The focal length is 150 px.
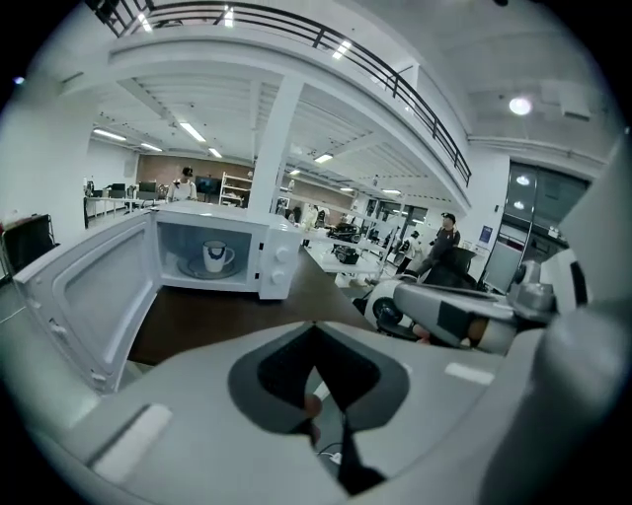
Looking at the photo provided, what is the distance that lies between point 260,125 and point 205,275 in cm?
340.4

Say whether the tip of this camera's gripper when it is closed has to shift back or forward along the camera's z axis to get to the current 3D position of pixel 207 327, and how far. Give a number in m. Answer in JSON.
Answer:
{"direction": "forward", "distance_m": 0.180}

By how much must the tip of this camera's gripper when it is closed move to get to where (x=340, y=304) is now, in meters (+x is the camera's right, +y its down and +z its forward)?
(0.091, 0.142, 0.438)

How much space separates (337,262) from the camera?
2.246 meters

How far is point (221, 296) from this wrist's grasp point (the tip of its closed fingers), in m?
0.417

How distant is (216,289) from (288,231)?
27.9cm

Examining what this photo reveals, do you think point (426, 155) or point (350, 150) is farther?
point (350, 150)

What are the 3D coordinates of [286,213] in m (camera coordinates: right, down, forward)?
(-0.306, -0.448, 1.618)

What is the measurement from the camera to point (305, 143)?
9.761 ft

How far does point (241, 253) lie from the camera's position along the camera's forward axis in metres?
0.496

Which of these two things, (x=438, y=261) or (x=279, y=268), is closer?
(x=279, y=268)

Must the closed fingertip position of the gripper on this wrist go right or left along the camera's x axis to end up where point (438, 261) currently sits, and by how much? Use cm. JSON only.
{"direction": "right", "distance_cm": 91.0}

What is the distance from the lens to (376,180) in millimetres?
1840

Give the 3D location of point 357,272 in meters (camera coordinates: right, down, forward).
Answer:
(0.652, 0.289, 2.158)

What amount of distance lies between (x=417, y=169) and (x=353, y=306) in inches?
136.52

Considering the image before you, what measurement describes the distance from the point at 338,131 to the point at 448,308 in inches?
120.12

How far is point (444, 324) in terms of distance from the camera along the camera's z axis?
71 millimetres

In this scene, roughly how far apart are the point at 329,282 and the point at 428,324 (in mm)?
623

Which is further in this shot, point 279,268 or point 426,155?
point 426,155

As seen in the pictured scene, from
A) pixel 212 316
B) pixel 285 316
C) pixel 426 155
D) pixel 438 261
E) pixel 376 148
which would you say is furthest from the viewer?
pixel 376 148

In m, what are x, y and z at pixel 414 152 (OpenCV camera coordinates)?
(1.441, -1.462, 1.663)

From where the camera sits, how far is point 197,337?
10.03 inches

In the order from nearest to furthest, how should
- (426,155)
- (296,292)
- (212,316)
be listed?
1. (212,316)
2. (296,292)
3. (426,155)

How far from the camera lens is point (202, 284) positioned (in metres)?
0.372

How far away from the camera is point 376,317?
756 millimetres

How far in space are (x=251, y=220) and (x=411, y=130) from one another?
246.6 centimetres

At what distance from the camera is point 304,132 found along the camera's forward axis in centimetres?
245.1
